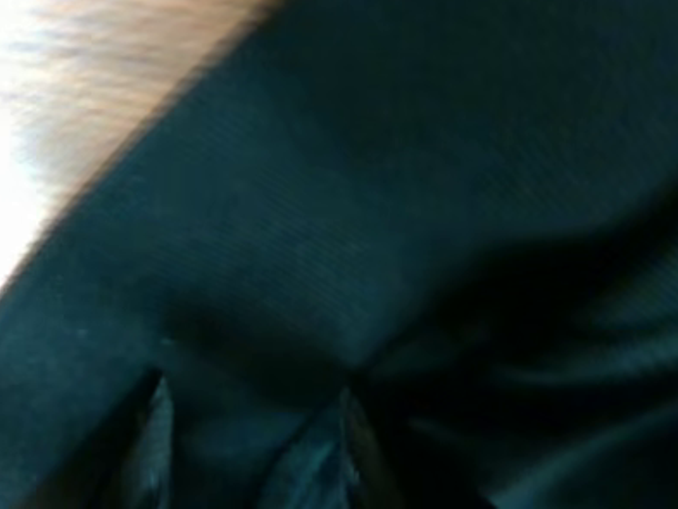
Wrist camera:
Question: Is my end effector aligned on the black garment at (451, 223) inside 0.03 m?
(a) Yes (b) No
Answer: (b) No

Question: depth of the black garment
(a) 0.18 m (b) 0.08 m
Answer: (b) 0.08 m

